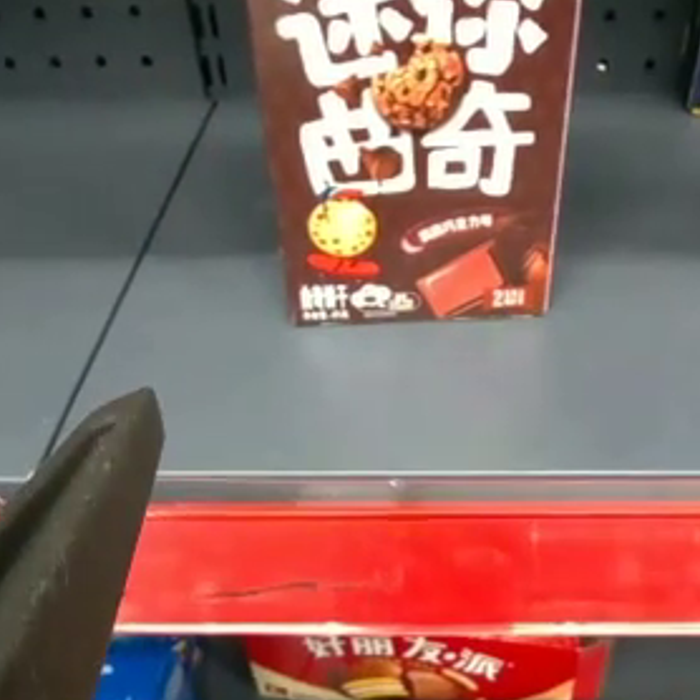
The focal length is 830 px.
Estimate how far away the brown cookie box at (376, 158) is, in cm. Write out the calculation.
Actual size ≈ 9.1 cm
Endpoints: (268, 158), (565, 158)
Size in pixels = 565 − 268 = 297 px
Depth = focal length × actual size ÷ size in pixels = 830 × 9.1 ÷ 297 = 25.4 cm
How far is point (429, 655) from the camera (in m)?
0.572
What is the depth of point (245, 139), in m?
0.400
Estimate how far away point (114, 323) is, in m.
0.297
